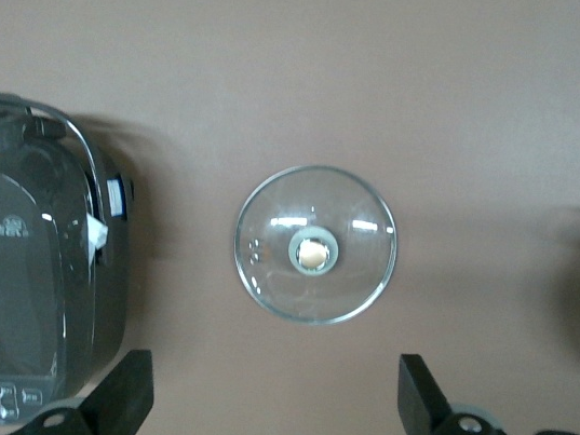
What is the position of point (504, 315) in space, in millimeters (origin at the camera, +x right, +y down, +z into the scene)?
(325, 149, 619)

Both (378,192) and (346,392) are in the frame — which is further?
(346,392)

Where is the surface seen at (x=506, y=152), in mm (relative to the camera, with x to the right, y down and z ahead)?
(312, -93, 592)

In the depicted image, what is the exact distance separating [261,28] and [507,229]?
18.09 inches

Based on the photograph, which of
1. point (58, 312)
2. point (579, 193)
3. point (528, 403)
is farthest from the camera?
point (528, 403)

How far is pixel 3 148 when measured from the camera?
447 mm

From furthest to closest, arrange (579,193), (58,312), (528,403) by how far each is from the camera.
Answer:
(528,403)
(579,193)
(58,312)

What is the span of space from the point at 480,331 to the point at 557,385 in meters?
0.15

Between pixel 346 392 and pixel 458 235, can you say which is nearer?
pixel 458 235

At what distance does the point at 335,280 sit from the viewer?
630 millimetres

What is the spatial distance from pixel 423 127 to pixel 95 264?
0.47 m

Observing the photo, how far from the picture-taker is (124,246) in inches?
22.72

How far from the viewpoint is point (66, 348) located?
0.48 meters

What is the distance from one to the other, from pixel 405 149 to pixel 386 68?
0.12 metres

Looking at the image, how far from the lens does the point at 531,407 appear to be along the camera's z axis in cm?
63.2

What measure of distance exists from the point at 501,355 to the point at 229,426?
1.447 ft

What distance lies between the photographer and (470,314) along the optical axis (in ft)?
2.04

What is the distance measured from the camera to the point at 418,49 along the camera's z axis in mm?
583

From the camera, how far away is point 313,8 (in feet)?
1.92

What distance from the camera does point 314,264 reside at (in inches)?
23.39

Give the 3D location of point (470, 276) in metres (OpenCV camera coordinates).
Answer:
(0.270, 0.089, 0.616)

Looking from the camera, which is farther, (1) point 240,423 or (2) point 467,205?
(1) point 240,423

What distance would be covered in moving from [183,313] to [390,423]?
0.37m
